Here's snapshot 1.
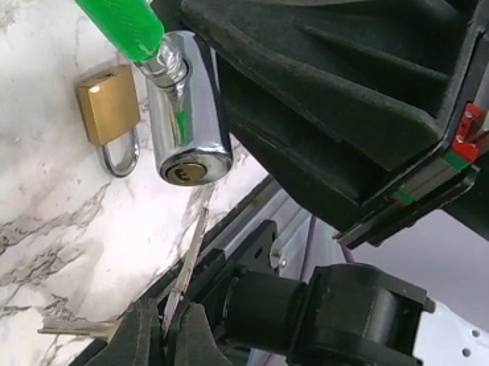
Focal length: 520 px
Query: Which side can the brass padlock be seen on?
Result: left
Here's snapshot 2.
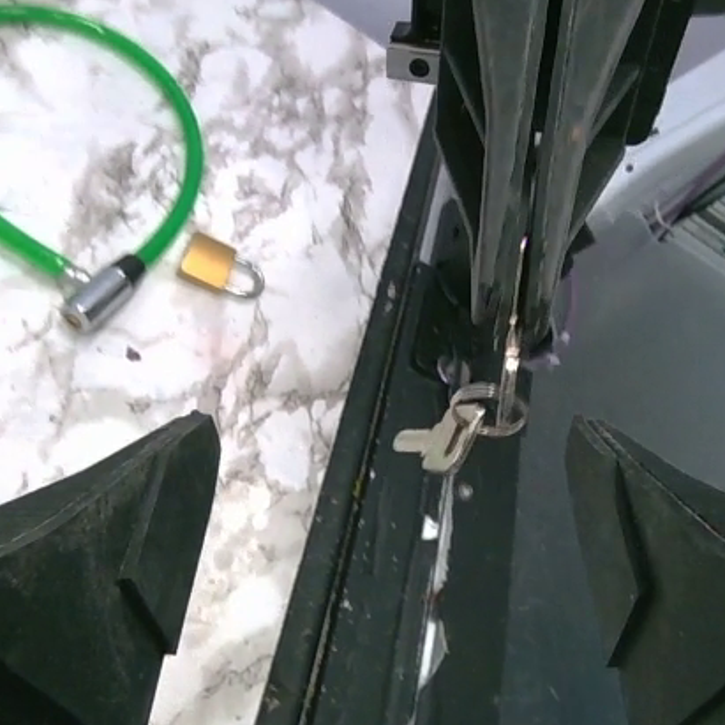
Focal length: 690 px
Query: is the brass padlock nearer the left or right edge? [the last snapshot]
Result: left
